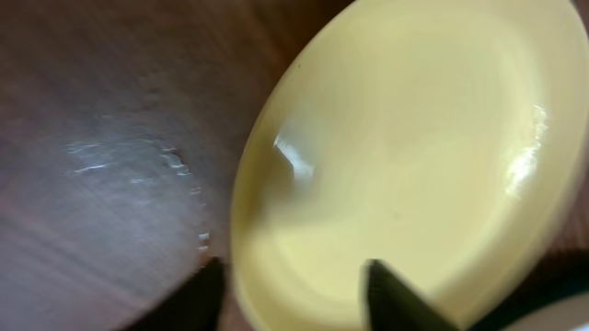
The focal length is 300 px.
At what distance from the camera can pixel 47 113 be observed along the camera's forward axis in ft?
0.393

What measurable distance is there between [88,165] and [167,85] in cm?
5.2

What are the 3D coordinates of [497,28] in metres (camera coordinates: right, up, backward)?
(0.086, 0.059, -0.127)

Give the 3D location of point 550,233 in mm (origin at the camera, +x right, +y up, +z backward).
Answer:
(174, -46, -202)

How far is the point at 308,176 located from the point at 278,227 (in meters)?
0.031

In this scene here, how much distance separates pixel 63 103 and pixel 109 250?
3.02 inches

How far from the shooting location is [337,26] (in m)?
0.119

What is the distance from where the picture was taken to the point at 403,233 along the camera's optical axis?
16.9cm

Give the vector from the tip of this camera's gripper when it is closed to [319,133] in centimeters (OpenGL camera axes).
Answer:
(1.2, 4.8, -3.9)

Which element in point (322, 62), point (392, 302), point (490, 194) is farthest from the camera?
point (490, 194)

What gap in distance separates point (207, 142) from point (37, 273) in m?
0.115

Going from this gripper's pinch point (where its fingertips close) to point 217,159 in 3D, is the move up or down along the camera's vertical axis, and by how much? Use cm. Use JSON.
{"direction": "up", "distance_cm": 3.7}

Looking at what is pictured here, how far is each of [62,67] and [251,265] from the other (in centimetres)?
12.2

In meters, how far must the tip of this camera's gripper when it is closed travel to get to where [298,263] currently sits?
0.072

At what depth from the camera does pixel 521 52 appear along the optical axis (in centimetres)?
13.4

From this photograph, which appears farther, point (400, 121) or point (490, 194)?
point (490, 194)

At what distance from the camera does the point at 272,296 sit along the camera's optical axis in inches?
6.72

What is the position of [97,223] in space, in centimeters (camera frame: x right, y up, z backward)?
(-9.7, -2.8, -14.5)

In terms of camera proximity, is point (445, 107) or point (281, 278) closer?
point (445, 107)

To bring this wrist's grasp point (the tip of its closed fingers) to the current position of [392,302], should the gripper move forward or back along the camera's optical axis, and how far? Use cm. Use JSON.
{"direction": "back", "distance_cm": 2.9}

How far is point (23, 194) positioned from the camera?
133 millimetres

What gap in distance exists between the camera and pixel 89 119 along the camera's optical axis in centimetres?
12.3

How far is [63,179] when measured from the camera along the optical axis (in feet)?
0.436

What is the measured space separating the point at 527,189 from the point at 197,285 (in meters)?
0.189

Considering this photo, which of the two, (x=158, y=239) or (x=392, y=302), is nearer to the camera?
(x=392, y=302)

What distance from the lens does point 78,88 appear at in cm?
11.8

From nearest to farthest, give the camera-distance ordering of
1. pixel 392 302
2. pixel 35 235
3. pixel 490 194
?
pixel 392 302 → pixel 35 235 → pixel 490 194
